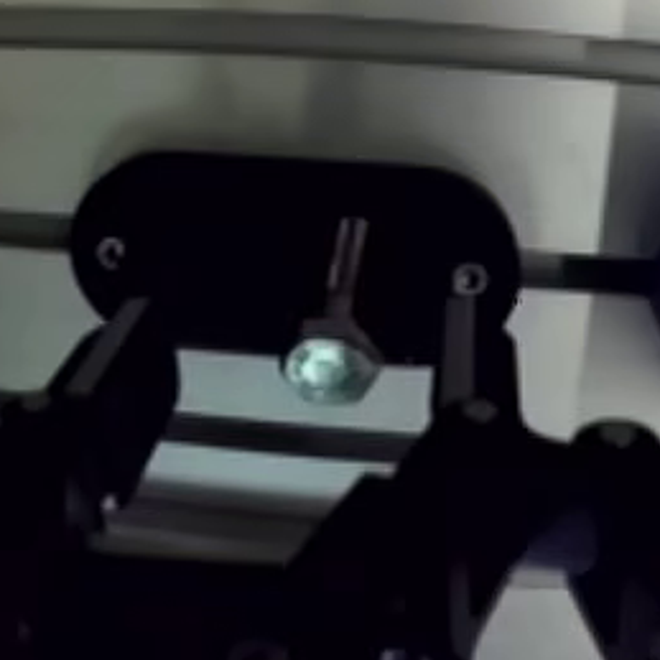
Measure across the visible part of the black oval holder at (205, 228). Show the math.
Real size ~ 10.4 cm
Edge pixels: (69, 240), (519, 273)
Apparent size = sqrt((519 - 69)**2 + (273 - 240)**2) = 451 px
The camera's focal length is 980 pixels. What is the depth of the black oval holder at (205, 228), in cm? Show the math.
Depth = focal length * real size / apparent size = 980 * 10.4 / 451 = 22.6 cm
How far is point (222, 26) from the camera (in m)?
0.213
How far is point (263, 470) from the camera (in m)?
0.242
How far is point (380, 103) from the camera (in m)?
0.214
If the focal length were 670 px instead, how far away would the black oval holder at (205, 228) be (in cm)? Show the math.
Depth = focal length * real size / apparent size = 670 * 10.4 / 451 = 15.5 cm
